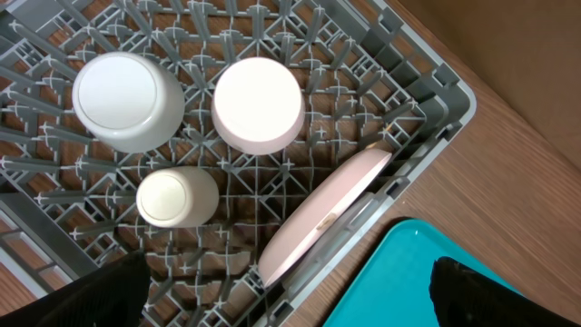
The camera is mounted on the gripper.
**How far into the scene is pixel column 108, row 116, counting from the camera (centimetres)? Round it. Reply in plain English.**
Along the camera's viewing axis, pixel column 108, row 116 is 31 centimetres out.

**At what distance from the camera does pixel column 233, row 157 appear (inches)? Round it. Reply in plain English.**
Pixel column 233, row 157 sits 16 inches from the camera.

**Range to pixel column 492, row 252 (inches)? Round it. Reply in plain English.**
From the lens, pixel column 492, row 252 is about 18 inches away.

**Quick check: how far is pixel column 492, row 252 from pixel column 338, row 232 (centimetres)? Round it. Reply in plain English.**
Going straight from pixel column 492, row 252 to pixel column 338, row 232 covers 27 centimetres.

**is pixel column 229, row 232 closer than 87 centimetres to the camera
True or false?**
true

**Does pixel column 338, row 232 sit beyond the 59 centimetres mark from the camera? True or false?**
false

